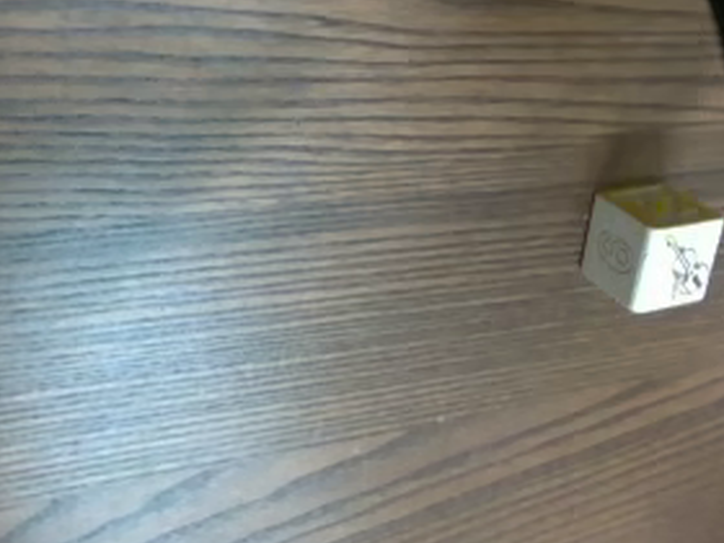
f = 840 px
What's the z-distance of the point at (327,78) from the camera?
approximately 8.8 in
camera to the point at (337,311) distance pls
approximately 10.3 in
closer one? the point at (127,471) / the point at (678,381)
the point at (127,471)
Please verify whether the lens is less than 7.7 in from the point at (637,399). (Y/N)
N
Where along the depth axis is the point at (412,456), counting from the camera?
approximately 12.1 in
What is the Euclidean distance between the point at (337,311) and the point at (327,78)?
approximately 3.0 in
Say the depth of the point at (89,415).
approximately 9.6 in
